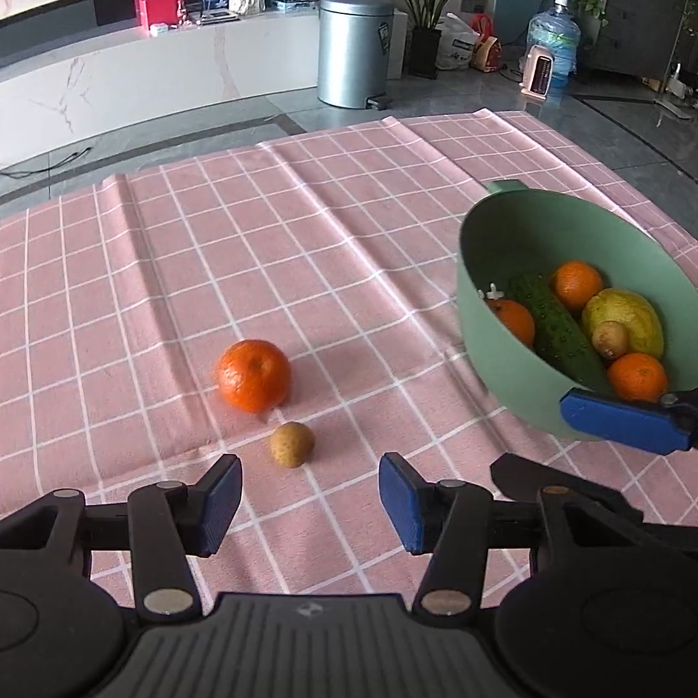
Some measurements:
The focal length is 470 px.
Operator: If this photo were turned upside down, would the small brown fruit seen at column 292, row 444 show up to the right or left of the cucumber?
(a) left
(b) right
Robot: b
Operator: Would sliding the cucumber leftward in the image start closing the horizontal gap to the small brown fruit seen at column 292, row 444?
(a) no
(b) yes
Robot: b
